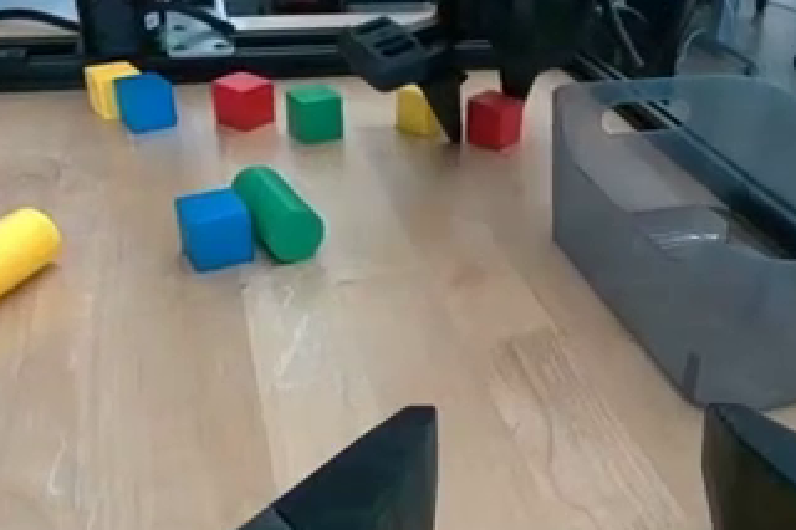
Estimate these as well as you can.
1. If both sat the same distance from one lamp, which of the blue cube near (x=210, y=210) or the grey bin near (x=757, y=314) would cast the larger shadow? Return JSON.
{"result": "the grey bin"}
2. If the arm's fingers were set just wide enough for the grey bin near (x=757, y=314), would they be too narrow for the blue cube near (x=210, y=210)? Return JSON.
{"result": "no"}
